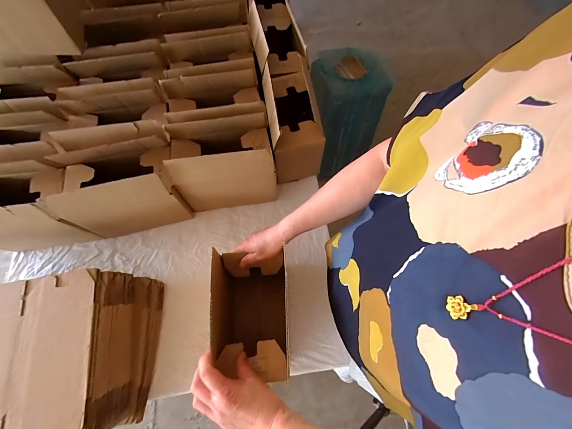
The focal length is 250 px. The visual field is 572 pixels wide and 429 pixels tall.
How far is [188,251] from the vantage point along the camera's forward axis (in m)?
0.67

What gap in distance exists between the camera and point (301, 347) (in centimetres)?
58.7

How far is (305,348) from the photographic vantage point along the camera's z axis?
0.59m

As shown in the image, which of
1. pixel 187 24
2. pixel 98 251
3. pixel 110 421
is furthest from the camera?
pixel 187 24

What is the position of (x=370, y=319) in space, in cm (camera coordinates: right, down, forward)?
(11.1, 13.8, 33.4)

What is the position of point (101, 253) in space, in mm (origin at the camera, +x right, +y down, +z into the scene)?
(-488, 104, 669)

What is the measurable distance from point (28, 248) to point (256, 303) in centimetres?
60.4

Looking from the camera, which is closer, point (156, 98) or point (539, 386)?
point (539, 386)

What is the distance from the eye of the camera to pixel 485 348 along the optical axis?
17.7 cm

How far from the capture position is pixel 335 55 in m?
1.12

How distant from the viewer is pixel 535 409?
150mm

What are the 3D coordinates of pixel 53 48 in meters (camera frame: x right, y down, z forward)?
(-0.570, -0.406, 0.619)

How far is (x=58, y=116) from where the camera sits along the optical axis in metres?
0.61

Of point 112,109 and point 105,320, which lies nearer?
point 105,320

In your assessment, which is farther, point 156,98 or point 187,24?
point 187,24

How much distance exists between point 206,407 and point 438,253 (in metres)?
0.38

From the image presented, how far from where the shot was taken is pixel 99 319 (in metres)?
0.48

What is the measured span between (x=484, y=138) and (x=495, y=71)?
6.4cm

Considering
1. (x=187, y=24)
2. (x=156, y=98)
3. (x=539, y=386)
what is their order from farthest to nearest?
(x=187, y=24)
(x=156, y=98)
(x=539, y=386)

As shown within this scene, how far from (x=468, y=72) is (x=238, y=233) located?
6.989 ft

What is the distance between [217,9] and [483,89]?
775 millimetres

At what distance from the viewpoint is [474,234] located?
0.19 m

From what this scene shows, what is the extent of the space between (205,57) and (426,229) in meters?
0.76
